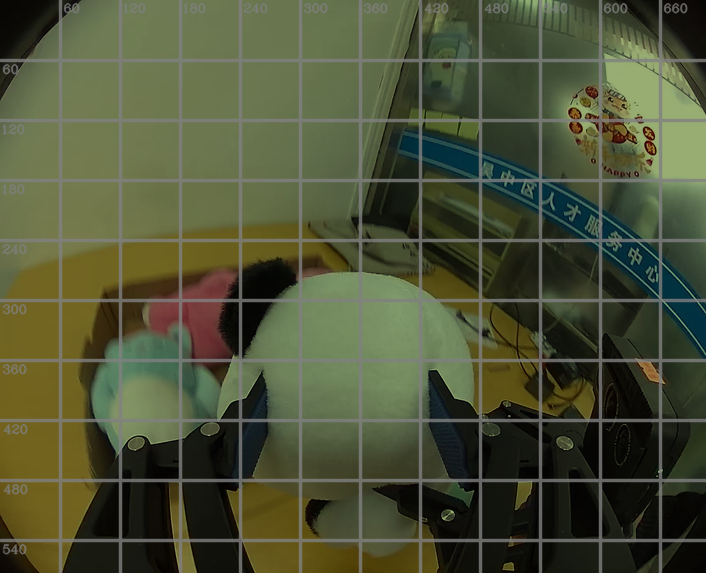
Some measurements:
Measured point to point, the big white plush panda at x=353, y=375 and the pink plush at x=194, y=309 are 34.4 cm apart.
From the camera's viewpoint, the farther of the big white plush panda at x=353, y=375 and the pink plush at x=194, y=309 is the pink plush.
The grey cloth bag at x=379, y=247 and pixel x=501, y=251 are 42.1 cm apart.
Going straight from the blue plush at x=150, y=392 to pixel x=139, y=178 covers 70.3 cm.
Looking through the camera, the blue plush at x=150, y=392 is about 20.6 cm away.
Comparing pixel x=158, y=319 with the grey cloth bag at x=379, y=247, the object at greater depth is the grey cloth bag at x=379, y=247.
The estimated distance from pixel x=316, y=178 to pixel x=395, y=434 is 99.7 cm.
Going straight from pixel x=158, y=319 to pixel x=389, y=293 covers 39.2 cm.
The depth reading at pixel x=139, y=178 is 55.1 cm.
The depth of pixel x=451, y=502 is 9.9 cm.
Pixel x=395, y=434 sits 9.6 cm from the camera.
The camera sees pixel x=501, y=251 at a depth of 79.7 cm.
